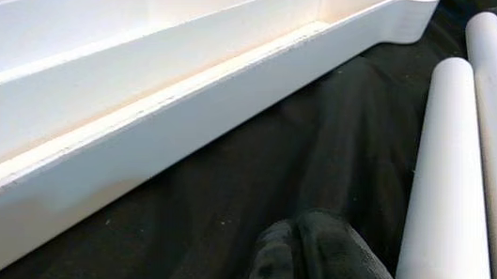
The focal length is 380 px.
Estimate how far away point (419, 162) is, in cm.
16.2
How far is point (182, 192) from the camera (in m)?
0.139
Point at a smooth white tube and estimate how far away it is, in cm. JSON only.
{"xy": [443, 272], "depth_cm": 11.1}
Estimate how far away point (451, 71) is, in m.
0.217
